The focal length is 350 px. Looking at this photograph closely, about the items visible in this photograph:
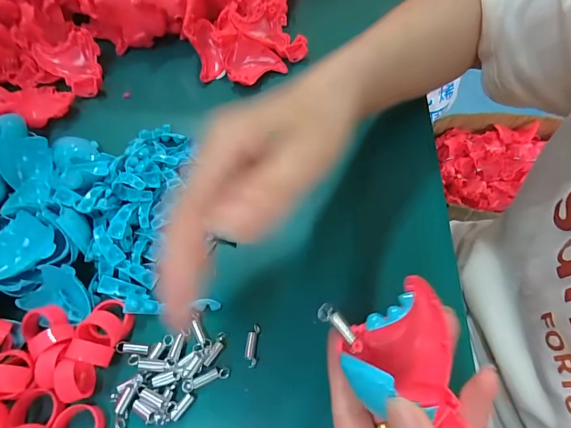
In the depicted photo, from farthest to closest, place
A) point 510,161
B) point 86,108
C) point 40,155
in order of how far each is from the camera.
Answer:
point 510,161 > point 86,108 > point 40,155

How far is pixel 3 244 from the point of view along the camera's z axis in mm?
244

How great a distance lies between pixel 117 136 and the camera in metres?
0.33

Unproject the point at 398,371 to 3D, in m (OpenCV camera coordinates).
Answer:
(0.060, 0.084, 0.185)

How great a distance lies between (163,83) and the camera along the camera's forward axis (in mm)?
366

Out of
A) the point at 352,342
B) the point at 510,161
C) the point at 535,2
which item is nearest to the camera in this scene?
the point at 352,342

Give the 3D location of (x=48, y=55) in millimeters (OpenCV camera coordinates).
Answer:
(-236, -158, 360)

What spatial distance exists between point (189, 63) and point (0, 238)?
24.2 centimetres

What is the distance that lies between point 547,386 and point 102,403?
0.924 ft

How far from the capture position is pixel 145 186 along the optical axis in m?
0.26

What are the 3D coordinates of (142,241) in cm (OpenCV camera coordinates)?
(-10.2, 1.9, 25.6)

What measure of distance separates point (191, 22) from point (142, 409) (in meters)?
0.34

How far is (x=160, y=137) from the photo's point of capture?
31.5 centimetres

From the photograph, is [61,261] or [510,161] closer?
[61,261]

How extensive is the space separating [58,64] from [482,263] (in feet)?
1.52

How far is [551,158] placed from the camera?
256mm

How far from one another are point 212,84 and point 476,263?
0.32 metres

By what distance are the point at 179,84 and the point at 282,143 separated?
25.0 cm

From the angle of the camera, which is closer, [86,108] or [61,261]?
[61,261]

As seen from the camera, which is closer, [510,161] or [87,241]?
[87,241]

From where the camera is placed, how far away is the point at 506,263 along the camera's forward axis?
0.31 meters

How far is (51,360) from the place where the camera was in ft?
0.70

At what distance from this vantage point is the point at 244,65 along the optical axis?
0.37m
